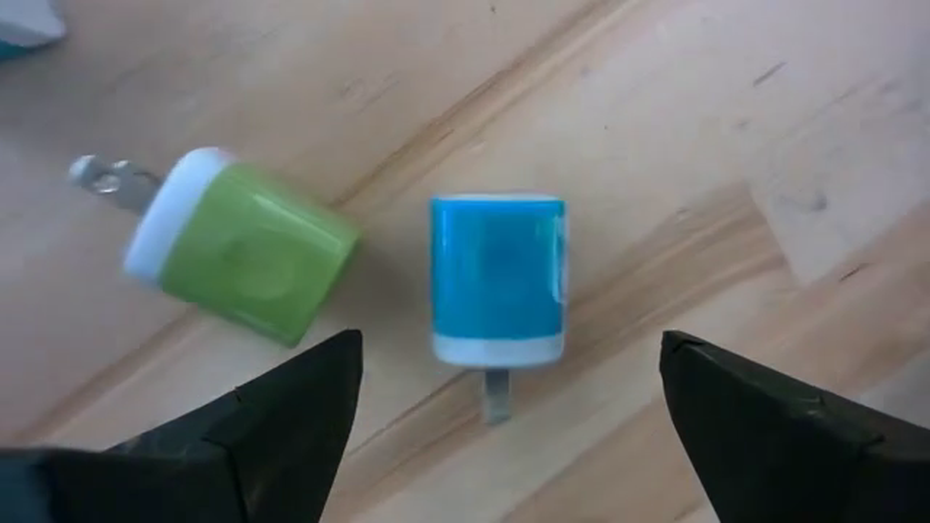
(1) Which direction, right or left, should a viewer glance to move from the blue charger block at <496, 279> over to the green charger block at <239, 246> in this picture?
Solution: left
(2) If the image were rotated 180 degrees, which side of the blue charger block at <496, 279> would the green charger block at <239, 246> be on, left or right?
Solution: right
